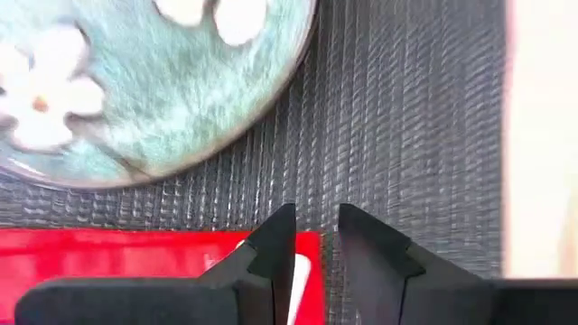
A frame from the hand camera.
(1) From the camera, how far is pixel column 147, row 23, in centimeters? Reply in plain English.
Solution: The distance between the lens and pixel column 147, row 23 is 16.4cm.
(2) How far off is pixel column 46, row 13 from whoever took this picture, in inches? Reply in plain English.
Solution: Pixel column 46, row 13 lies at roughly 6.3in from the camera.
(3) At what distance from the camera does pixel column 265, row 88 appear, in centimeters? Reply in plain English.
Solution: The camera sees pixel column 265, row 88 at a depth of 14.2cm.
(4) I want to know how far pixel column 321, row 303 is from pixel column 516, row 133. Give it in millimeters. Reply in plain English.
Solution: Measured point to point, pixel column 321, row 303 and pixel column 516, row 133 are 142mm apart.
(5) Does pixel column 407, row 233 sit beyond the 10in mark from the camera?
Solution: no
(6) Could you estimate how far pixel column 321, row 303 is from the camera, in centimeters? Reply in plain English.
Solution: The distance from the camera to pixel column 321, row 303 is 14.4cm.
